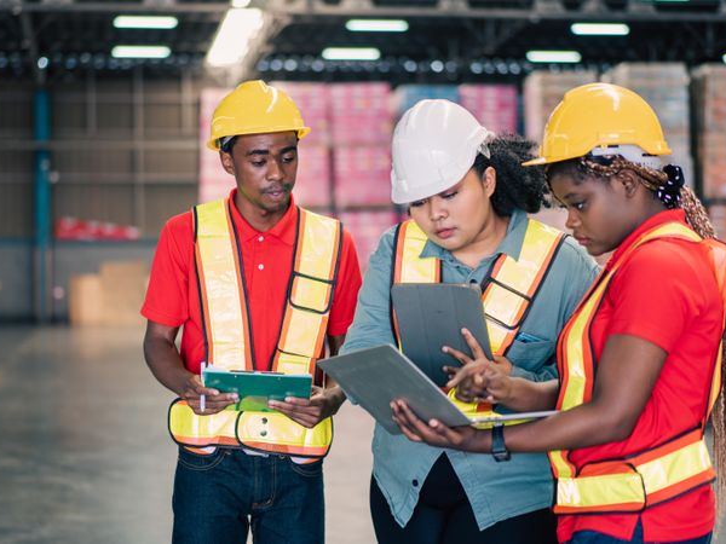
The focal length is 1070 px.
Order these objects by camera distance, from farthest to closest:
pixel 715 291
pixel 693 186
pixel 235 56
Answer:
pixel 235 56, pixel 693 186, pixel 715 291

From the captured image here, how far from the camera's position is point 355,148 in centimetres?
1513

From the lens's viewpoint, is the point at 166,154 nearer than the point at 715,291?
No

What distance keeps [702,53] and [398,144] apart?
21.7 metres

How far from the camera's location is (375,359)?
218 centimetres

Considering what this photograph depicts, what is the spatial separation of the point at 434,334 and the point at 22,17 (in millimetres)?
16788

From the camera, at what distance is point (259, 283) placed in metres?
3.06

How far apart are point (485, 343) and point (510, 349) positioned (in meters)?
0.17

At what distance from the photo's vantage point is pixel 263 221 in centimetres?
311

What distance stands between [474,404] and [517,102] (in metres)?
12.6

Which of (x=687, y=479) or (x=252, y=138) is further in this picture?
(x=252, y=138)

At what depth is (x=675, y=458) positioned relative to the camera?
2.09 meters

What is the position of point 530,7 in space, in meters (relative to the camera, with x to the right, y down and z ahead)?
(2.69, -4.24, 17.20)

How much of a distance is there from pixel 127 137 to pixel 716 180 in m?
13.0

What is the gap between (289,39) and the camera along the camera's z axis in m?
21.1

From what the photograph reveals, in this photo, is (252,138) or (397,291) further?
(252,138)

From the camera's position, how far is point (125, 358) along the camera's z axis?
47.5 feet

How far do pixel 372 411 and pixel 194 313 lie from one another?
32.5 inches

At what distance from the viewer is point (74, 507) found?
6.58m

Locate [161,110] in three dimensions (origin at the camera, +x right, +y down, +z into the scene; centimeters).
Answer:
(-411, -329, 2179)

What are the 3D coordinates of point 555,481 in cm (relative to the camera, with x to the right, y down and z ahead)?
(41, 44, 227)

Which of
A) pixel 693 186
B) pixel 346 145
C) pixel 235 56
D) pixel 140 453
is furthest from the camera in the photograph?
pixel 235 56

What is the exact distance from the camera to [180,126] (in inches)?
859
